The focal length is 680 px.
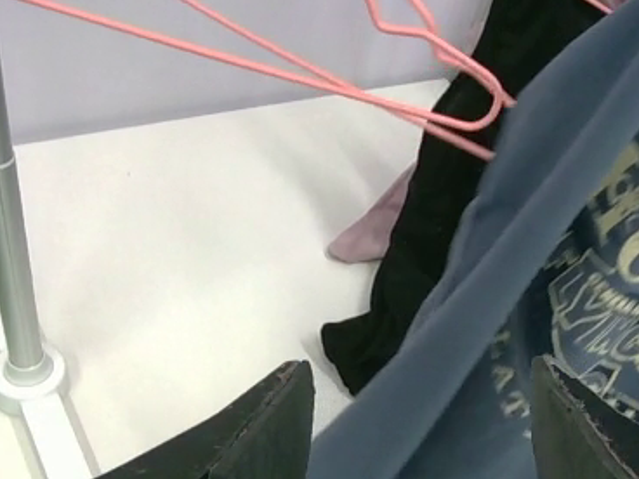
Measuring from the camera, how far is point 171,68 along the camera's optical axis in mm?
832

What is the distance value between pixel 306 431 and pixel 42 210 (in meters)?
0.660

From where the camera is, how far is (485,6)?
101.4 centimetres

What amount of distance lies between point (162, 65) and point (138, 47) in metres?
0.039

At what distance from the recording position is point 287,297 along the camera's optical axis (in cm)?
71.7

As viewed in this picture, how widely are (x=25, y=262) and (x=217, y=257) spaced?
26.4 cm

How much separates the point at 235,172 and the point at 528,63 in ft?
1.229

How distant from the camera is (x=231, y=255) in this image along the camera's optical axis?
74.2cm

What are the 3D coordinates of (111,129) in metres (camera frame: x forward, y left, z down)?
(0.848, 0.240, -0.128)

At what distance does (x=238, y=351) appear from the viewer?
662mm

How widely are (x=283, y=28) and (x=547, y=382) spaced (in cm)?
80.4

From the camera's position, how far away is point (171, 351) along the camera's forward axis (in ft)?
2.130

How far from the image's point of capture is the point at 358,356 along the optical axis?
2.146ft

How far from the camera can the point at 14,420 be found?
22.75 inches

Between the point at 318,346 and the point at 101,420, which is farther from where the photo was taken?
the point at 318,346

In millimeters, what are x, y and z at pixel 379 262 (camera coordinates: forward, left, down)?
(773, -69, 27)

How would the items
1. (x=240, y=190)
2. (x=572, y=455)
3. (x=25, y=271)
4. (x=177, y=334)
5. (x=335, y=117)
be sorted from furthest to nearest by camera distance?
(x=335, y=117)
(x=240, y=190)
(x=177, y=334)
(x=25, y=271)
(x=572, y=455)

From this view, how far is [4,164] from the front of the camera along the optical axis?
0.420 m

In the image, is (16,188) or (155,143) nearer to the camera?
(16,188)

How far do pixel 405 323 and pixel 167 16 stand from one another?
42.2 cm

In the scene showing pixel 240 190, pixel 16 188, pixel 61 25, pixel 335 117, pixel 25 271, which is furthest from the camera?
pixel 335 117

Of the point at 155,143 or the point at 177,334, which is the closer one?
the point at 177,334

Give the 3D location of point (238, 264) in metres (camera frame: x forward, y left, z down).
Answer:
(0.737, 0.083, 0.028)
